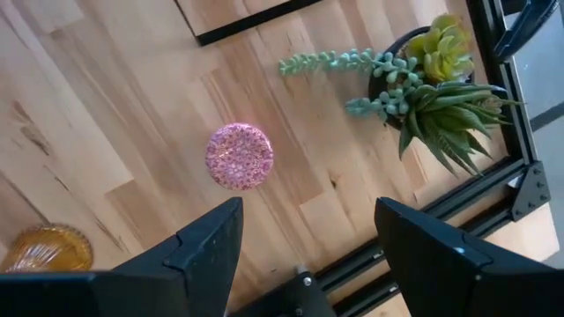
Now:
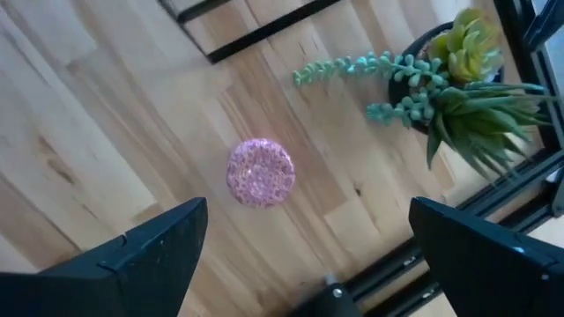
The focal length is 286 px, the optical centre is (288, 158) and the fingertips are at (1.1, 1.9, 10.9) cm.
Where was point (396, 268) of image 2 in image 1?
[365, 260]
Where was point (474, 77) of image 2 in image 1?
[446, 78]
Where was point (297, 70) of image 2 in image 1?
[283, 59]
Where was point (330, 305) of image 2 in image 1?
[299, 294]
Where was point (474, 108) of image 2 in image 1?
[443, 105]
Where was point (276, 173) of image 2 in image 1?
[254, 156]
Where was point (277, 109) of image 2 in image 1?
[260, 96]
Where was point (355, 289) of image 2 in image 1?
[325, 279]
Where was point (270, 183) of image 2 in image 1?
[248, 166]
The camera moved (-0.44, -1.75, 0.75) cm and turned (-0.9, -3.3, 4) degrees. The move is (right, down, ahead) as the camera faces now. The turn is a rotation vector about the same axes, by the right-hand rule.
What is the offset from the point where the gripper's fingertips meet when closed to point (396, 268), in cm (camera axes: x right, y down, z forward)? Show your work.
Match in image 1: (365, 260)
Lens distortion: small
Corrected for the turn = (365, 260) rotated by (0.9, 3.3, -4) degrees = (389, 251)
Disparity in y = 251 - 268 = -17 px
Pixels from centre = 251 - 158 = 93 px
Depth = (focal length * move down - pixels from centre * move ahead) / disparity = (286 * (-1.75) - 93 * 0.75) / (-17) = (-500.5 - 69.75) / (-17) = -570.25 / (-17) = 33.5 cm
Right of the camera ~ 12.8 cm
Down from the camera ~ 13.0 cm
From the fingertips = (right, down, depth) - fingertips = (12.8, 13.0, 33.5) - (1.1, 1.9, 10.9) = (11.7, 11.1, 22.6) cm
Between the fingers? no
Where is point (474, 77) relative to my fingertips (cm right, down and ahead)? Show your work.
Match in image 1: (446, 78)
Lens distortion: small
Corrected for the turn = (446, 78) rotated by (0.9, 3.3, -4) degrees = (463, 58)
Disparity in y = 58 - 77 = -19 px
Pixels from centre = 58 - 158 = -100 px
Depth = (focal length * move down - pixels from centre * move ahead) / disparity = (286 * (-1.75) - (-100) * 0.75) / (-19) = (-500.5 - (-75)) / (-19) = -425.5 / (-19) = 22.4 cm
Right of the camera ~ 14.8 cm
Down from the camera ~ -6.4 cm
From the fingertips = (right, down, depth) - fingertips = (14.8, -6.4, 22.4) - (1.1, 1.9, 10.9) = (13.7, -8.3, 11.5) cm
Between the fingers? no
